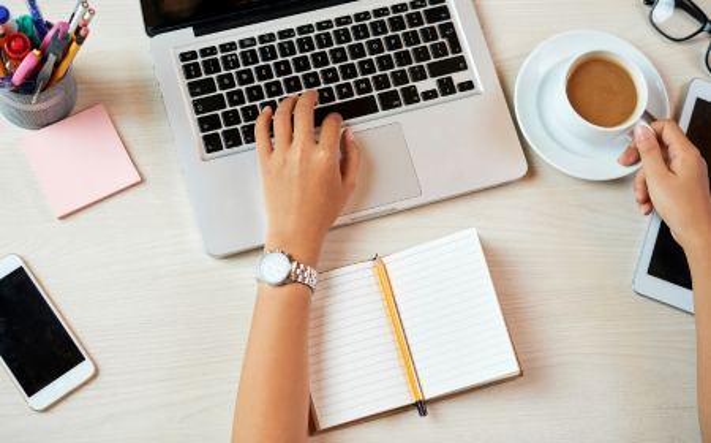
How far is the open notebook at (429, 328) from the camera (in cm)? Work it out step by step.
Edges: (309, 355), (498, 300)
Actual size parallel to the image plane ≈ 25.8 cm
Size in the image = √((498 − 309)² + (355 − 300)²) = 197 px
Focal length ≈ 490 px
Depth = focal length × actual size ÷ size in the image = 490 × 25.8 ÷ 197 = 64.2 cm
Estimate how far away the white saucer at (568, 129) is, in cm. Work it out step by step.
Edges: (514, 105), (669, 105)
Actual size parallel to the image plane ≈ 22.5 cm
Size in the image = 669 − 514 = 155 px
Depth = focal length × actual size ÷ size in the image = 490 × 22.5 ÷ 155 = 71.1 cm
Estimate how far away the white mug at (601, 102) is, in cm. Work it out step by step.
Edges: (598, 49), (598, 144)
Actual size parallel to the image plane ≈ 12.5 cm
Size in the image = 144 − 49 = 95 px
Depth = focal length × actual size ÷ size in the image = 490 × 12.5 ÷ 95 = 64.5 cm
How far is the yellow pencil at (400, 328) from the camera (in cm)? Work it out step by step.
Edges: (377, 256), (424, 415)
Actual size parallel to the image plane ≈ 21.7 cm
Size in the image = √((424 − 377)² + (415 − 256)²) = 166 px
Depth = focal length × actual size ÷ size in the image = 490 × 21.7 ÷ 166 = 64.1 cm
